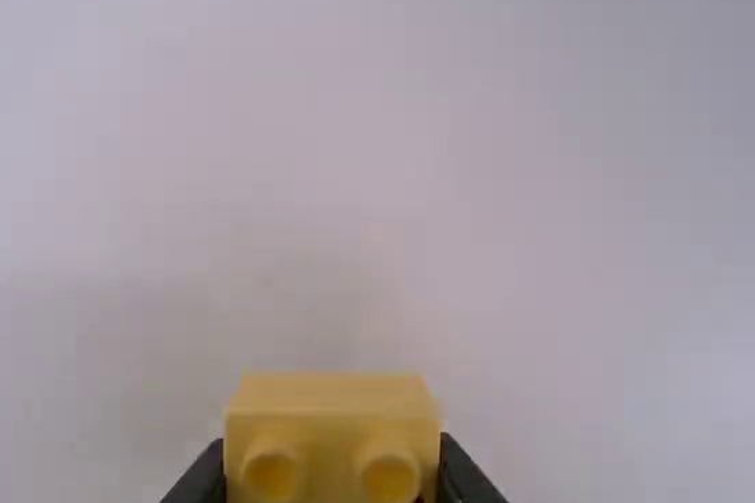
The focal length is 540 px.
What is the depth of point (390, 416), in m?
0.077
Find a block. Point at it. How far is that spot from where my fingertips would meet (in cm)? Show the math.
Where the fingertips would meet: pixel (331, 465), depth ≈ 9.5 cm
Block: pixel (331, 454), depth ≈ 7.7 cm
Ahead = object depth - fingertip depth = 7.7 - 9.5 = -1.8 cm
Right of the fingertips ≈ 0.0 cm
Down from the fingertips ≈ -0.8 cm
Distance = √(ahead² + right² + down²) = √((-1.8)² + 0.0² + (-0.8)²) = 2.0 cm
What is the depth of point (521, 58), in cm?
16.6
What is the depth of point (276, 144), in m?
0.164
